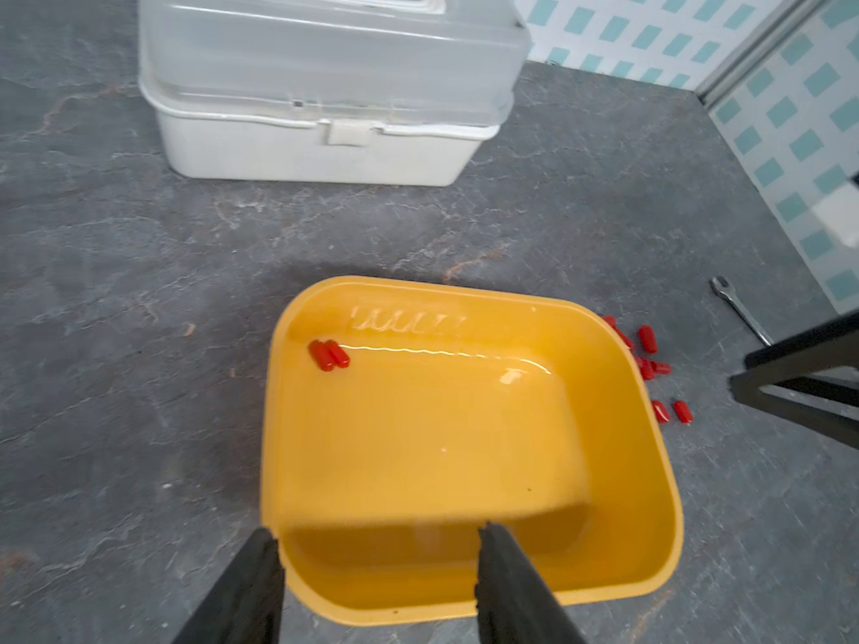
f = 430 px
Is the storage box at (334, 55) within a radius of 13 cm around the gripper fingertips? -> no
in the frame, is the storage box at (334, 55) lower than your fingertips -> no
